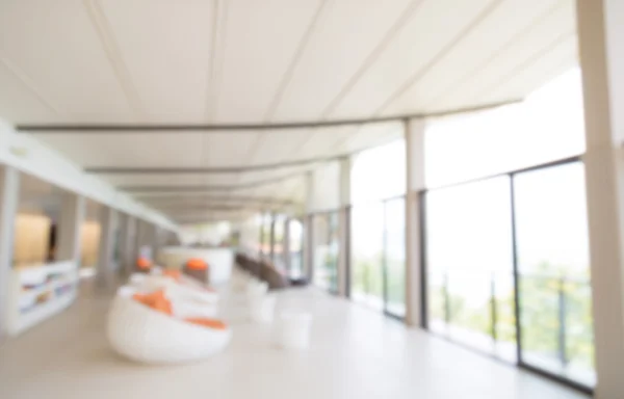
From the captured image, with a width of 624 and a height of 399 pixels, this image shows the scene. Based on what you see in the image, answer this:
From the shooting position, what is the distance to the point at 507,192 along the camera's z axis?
4887 millimetres

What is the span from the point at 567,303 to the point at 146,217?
19.6 metres

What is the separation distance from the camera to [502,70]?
4.89m

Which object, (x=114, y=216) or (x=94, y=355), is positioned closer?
(x=94, y=355)

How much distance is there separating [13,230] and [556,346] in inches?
316

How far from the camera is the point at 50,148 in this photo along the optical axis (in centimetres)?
747

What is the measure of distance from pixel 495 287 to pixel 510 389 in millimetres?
2611

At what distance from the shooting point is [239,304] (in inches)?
348

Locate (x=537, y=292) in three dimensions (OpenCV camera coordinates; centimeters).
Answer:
(313, 129, 566)

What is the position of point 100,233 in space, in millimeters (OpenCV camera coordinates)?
(-7003, 1118, 13484)

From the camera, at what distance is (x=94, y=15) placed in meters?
3.21

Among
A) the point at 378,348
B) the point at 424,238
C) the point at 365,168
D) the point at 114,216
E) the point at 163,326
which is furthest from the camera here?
the point at 114,216

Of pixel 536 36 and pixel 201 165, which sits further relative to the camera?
pixel 201 165

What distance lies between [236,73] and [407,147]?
366cm

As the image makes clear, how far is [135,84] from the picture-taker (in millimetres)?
4637

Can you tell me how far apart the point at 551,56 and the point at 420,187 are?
9.58 ft

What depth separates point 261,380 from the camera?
3.95 metres

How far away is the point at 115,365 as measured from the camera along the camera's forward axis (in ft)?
14.4

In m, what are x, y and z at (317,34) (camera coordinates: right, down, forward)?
(0.05, -1.53, 3.79)

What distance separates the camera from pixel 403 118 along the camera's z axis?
711 centimetres

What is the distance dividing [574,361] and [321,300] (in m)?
5.47

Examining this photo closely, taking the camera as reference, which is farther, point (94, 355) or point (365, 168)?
point (365, 168)

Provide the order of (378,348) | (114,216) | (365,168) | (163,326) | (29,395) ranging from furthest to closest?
1. (114,216)
2. (365,168)
3. (378,348)
4. (163,326)
5. (29,395)
